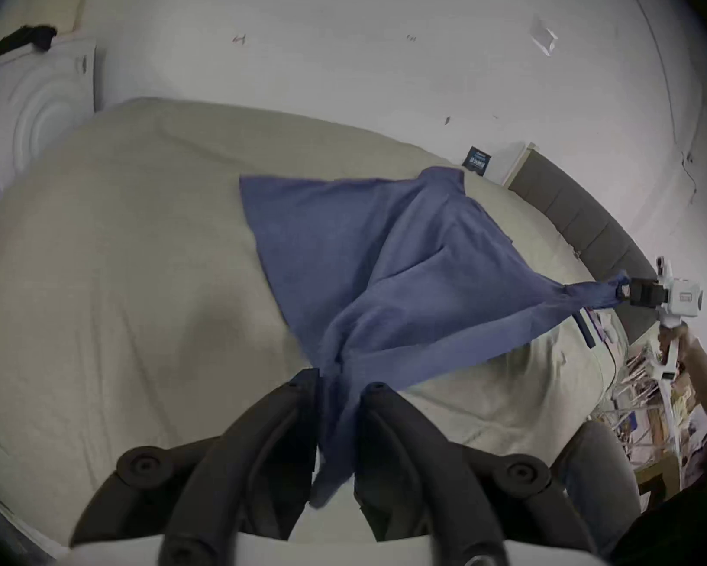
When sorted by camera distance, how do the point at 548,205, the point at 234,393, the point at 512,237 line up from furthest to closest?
the point at 548,205 > the point at 512,237 > the point at 234,393

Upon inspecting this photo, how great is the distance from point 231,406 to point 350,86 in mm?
1077

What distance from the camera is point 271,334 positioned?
20.5cm

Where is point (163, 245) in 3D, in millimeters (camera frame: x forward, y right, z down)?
(211, -206, -39)

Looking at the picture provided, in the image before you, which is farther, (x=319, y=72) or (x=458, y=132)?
(x=458, y=132)

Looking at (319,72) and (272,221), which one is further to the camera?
(319,72)

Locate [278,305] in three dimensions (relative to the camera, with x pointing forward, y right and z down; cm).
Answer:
(22.5, -7.1, 2.2)

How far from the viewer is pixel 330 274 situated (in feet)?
0.854

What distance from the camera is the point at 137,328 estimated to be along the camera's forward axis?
0.503ft

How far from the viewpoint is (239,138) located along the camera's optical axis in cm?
44.1

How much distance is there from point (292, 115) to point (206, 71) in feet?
1.366

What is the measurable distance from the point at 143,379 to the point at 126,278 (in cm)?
10.7

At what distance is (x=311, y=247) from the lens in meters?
0.277

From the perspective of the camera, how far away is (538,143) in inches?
43.03

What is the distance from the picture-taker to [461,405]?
0.729 feet

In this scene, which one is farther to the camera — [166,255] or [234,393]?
[166,255]

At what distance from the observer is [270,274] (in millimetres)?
241

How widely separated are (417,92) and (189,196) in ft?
3.400

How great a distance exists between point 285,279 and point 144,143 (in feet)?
1.487

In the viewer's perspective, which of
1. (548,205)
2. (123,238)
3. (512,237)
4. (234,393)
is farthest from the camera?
(548,205)

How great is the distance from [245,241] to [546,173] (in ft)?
4.866

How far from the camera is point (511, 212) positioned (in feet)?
2.708

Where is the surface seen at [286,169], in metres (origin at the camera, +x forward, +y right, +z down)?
(0.401, -0.120, -0.204)
